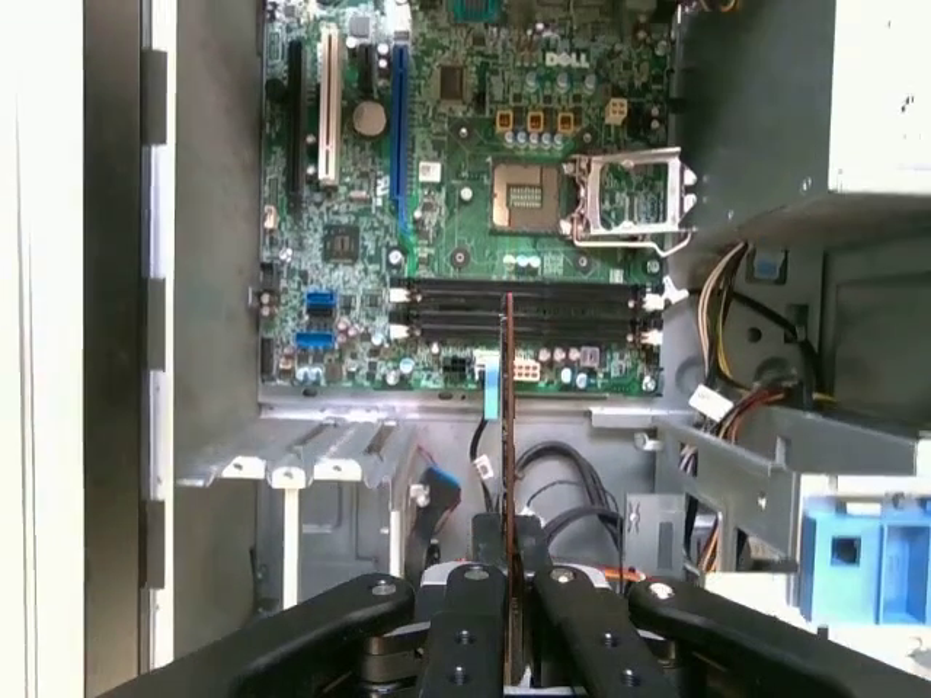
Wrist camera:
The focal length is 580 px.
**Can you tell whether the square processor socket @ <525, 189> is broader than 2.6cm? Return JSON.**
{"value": true}

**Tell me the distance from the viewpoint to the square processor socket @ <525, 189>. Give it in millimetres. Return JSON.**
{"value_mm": 345}

